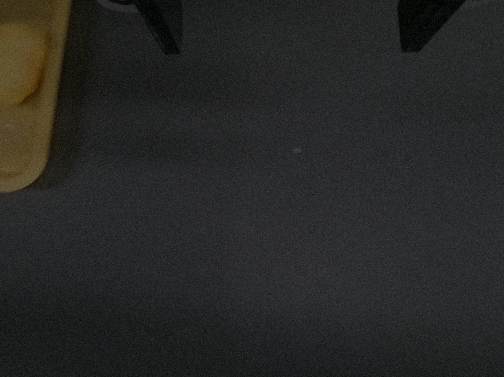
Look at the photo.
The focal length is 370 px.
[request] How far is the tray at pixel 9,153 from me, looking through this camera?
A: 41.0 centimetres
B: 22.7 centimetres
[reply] A
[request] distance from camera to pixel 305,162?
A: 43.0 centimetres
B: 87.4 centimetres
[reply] A
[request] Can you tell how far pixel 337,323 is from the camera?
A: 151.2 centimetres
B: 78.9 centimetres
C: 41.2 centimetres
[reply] C
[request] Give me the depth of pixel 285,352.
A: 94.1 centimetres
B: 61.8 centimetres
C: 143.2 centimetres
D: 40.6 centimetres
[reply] D
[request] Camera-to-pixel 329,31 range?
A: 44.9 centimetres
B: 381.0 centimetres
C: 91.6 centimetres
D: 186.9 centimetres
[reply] A
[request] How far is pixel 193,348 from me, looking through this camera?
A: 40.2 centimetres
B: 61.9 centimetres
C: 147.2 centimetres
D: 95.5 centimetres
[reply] A
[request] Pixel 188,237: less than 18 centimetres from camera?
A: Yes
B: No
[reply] B
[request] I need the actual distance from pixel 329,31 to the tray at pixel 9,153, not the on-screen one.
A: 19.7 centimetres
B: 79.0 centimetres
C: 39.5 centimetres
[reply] C
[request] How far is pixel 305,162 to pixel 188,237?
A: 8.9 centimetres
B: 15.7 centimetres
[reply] B
